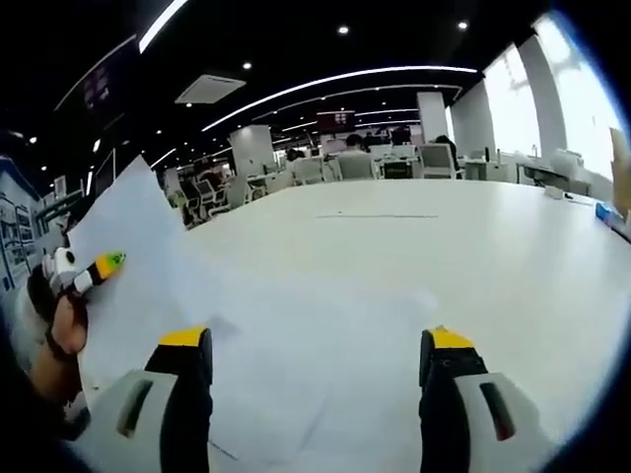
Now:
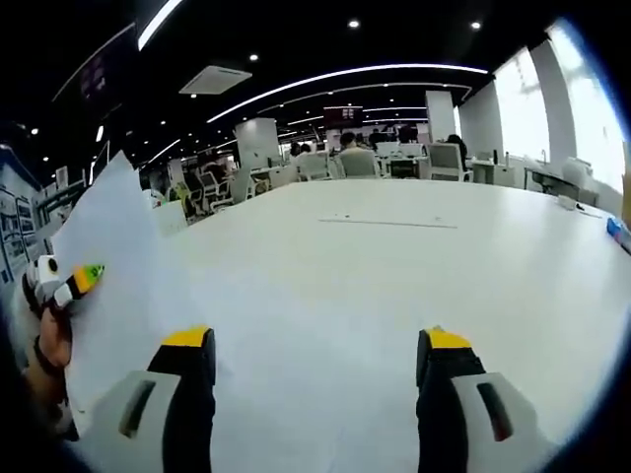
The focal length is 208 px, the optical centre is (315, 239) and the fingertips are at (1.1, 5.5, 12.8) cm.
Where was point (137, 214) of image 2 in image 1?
[155, 211]
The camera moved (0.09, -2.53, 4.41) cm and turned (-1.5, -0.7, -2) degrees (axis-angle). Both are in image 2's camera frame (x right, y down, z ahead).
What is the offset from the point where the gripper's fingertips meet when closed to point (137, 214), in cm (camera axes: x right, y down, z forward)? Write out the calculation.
In image 1: (155, 211)
Lens distortion: too large to triangulate
Estimated depth ≈ 19.5 cm
Right of the camera ≈ -23.2 cm
Down from the camera ≈ -3.2 cm
Offset = (right, down, depth) - fingertips = (-23.2, -3.2, 19.5) - (1.1, 5.5, 12.8) = (-24.3, -8.7, 6.7) cm
Would the fingertips close on that exact spot? no
